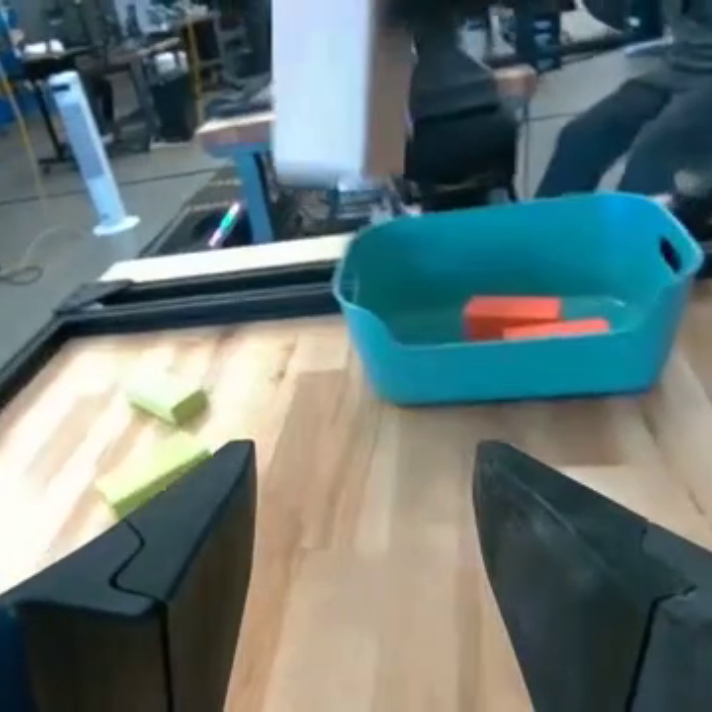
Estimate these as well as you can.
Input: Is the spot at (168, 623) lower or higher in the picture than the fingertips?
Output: Lower
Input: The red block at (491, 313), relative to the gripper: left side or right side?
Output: Right
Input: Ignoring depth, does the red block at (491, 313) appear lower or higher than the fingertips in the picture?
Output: Higher
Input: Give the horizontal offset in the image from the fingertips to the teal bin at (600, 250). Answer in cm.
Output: Right by 18.9cm
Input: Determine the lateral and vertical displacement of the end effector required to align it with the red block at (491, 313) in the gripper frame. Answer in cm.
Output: Right by 10.8cm and down by 6.1cm
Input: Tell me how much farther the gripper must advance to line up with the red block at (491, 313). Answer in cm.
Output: 31.8cm
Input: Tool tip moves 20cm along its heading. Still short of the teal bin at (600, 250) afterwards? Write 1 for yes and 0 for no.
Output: 1
